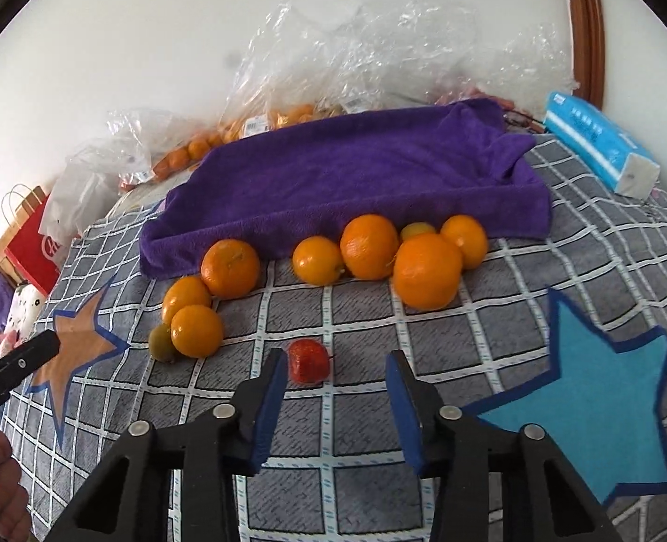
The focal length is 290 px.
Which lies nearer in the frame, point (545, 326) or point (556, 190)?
point (545, 326)

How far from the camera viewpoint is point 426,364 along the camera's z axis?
0.147 meters

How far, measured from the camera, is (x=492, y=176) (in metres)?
0.225

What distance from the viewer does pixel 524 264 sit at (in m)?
0.173

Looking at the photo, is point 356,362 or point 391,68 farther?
point 391,68

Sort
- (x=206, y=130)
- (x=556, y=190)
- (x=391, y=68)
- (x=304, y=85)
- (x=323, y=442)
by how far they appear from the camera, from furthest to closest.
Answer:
(x=206, y=130), (x=304, y=85), (x=391, y=68), (x=556, y=190), (x=323, y=442)

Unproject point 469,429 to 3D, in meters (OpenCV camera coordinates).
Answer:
(0.038, 0.043, 0.065)

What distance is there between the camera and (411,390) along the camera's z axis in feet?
0.280

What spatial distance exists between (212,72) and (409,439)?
1.927ft

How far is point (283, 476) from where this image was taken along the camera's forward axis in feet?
0.386

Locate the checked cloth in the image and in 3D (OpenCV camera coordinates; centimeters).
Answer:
(364, 311), at (1.9, 2.5, 17.8)

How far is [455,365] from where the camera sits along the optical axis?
0.142m

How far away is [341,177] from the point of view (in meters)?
0.277

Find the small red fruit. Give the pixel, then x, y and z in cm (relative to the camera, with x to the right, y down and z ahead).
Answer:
[309, 361], at (-1.2, 4.6, 14.3)

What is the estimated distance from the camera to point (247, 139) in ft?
1.101

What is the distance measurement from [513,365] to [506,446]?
90mm

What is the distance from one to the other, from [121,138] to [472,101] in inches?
19.18

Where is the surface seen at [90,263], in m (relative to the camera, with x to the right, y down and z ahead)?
(-0.347, -0.015, 0.307)

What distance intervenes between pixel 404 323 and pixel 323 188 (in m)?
0.160
